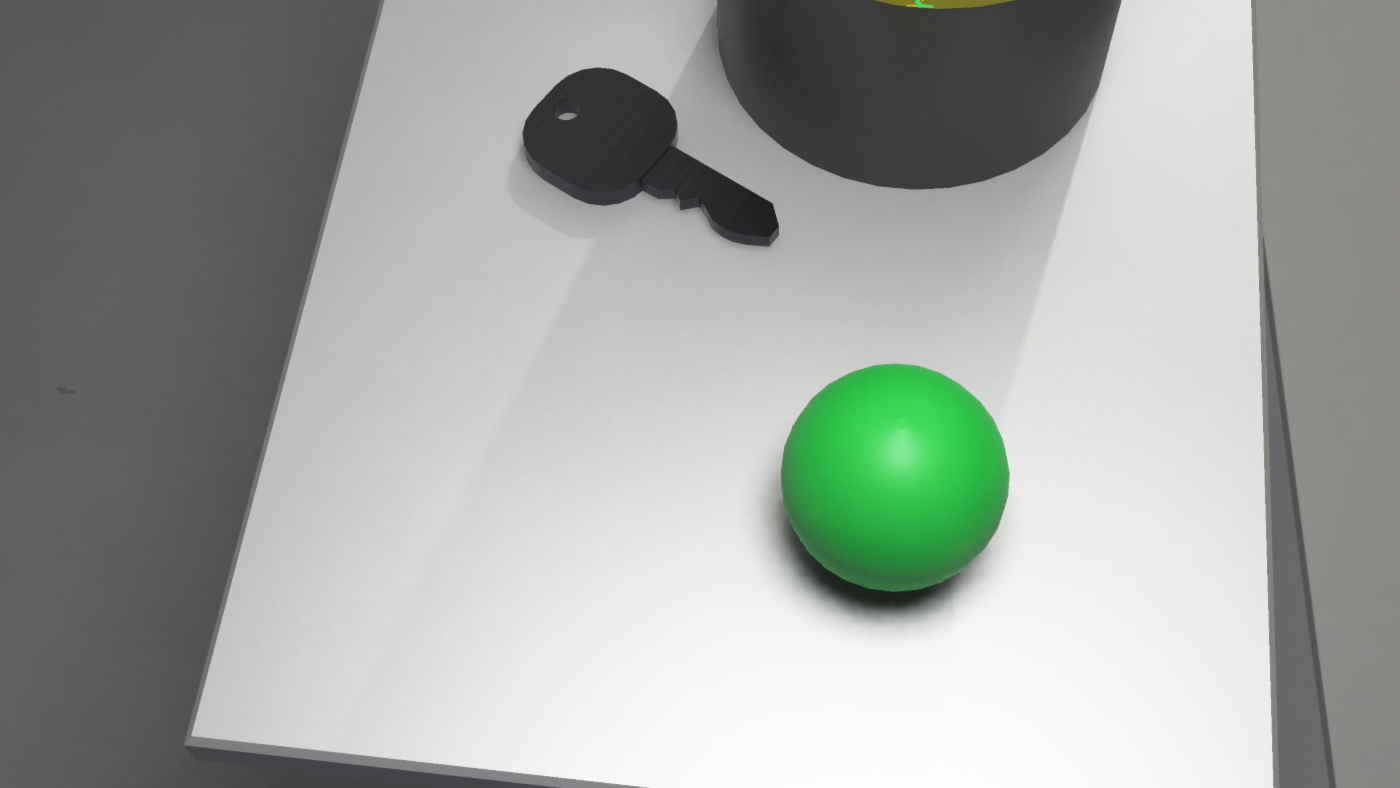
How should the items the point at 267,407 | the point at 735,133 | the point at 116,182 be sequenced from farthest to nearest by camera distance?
the point at 116,182 > the point at 267,407 > the point at 735,133

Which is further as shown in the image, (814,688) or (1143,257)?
(1143,257)

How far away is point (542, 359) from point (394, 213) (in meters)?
0.03

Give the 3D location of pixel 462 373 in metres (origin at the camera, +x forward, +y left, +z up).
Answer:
(0.259, 0.033, 0.003)

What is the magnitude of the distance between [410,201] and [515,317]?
0.03 m

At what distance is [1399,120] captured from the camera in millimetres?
1544

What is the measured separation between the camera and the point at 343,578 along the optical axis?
0.803 feet

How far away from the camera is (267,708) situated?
236 mm

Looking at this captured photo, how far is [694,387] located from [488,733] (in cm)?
5.6

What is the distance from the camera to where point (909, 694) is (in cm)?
23.5

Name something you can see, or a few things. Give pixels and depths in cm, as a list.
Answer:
- ball (895, 477): 22.0 cm

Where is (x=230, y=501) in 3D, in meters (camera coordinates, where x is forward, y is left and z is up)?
(0.406, 0.103, -0.024)

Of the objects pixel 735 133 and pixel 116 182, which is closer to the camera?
pixel 735 133

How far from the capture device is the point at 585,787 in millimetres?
231

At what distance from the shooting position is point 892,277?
26.6 centimetres

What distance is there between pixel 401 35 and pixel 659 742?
0.399 feet

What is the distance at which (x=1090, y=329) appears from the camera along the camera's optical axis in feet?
0.85

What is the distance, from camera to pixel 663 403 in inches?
10.10
